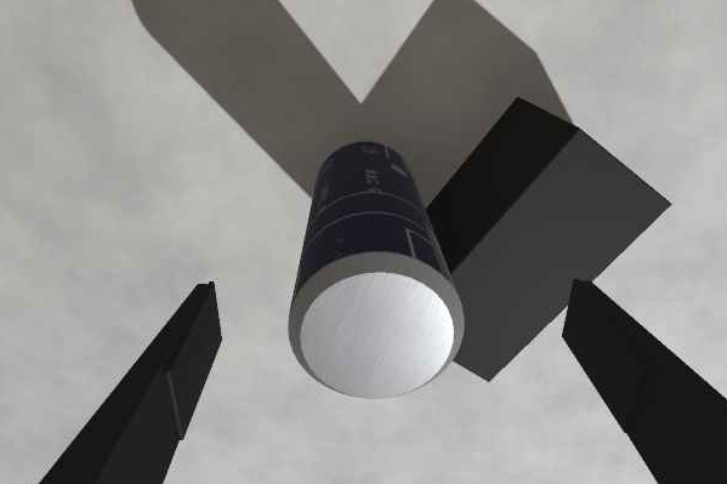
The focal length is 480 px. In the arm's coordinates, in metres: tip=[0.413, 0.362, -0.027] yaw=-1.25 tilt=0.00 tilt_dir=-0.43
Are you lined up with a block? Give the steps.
Block: pixel (532, 228)
Where the gripper would land: (388, 267)
Gap right in the image ≈ 0.063 m
Gap up in the image ≈ -0.016 m, ignoring height (the point only appears above the landing spot because of the viewpoint)
Image right, in the arm's axes = (cos(yaw), sin(yaw)) = (cos(-1.25), sin(-1.25)) = (0.315, -0.949)
Image up, in the arm's axes = (-sin(yaw), cos(yaw)) = (0.949, 0.315)
Move = gap right · image right + gap up · image up = 0.063 · (0.315, -0.949) + (-0.016) · (0.949, 0.315) = (0.005, -0.065) m
Target = tip + move = (0.413, 0.362) + (0.005, -0.065) = (0.418, 0.297) m
Distance to move = √(0.005² + (-0.065)²) = 0.065 m
Lined up (within 0.02 m)? 0.065 ≥ 0.02, so no
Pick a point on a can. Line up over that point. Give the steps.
Can: pixel (371, 280)
Where the gripper would land: (388, 267)
Gap right in the image ≈ -0.004 m
Gap up in the image ≈ -0.003 m
Image right, in the arm's axes = (cos(yaw), sin(yaw)) = (cos(-1.25), sin(-1.25)) = (0.315, -0.949)
Image up, in the arm's axes = (-sin(yaw), cos(yaw)) = (0.949, 0.315)
Move = gap right · image right + gap up · image up = -0.004 · (0.315, -0.949) + (-0.003) · (0.949, 0.315) = (-0.004, 0.003) m
Target = tip + move = (0.413, 0.362) + (-0.004, 0.003) = (0.409, 0.365) m
Distance to move = √((-0.004)² + 0.003²) = 0.005 m
Lined up already (within 0.02 m)? 0.005 < 0.02, so yes
